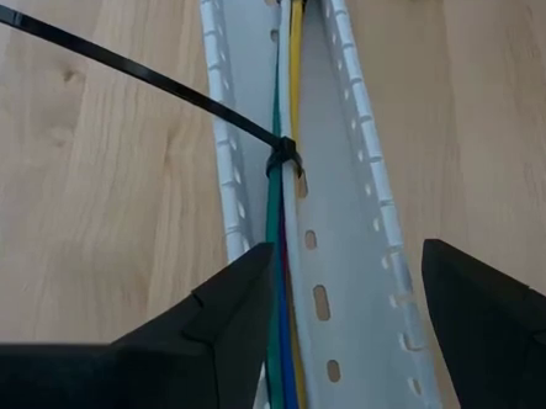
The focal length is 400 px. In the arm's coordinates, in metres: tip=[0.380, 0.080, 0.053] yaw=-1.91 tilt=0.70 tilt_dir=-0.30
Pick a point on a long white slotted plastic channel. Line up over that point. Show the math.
Long white slotted plastic channel: pixel (370, 339)
Spot straight below the gripper: (340, 281)
Error right in the image ≈ 0.010 m
Error up in the image ≈ -0.021 m
Image right, in the arm's axes = (cos(yaw), sin(yaw)) = (cos(-1.91), sin(-1.91)) = (-0.333, -0.943)
Image up, in the arm's axes = (-sin(yaw), cos(yaw)) = (0.943, -0.333)
Move = error right × image right + error up × image up = 0.010 × (-0.333, -0.943) + (-0.021) × (0.943, -0.333) = (-0.023, -0.002) m
Target = tip + move = (0.380, 0.080) + (-0.023, -0.002) = (0.357, 0.078) m
Length of the move = √((-0.023)² + (-0.002)²) = 0.023 m
Lined up before moving (within 0.02 m)? 0.023 ≥ 0.02, so no
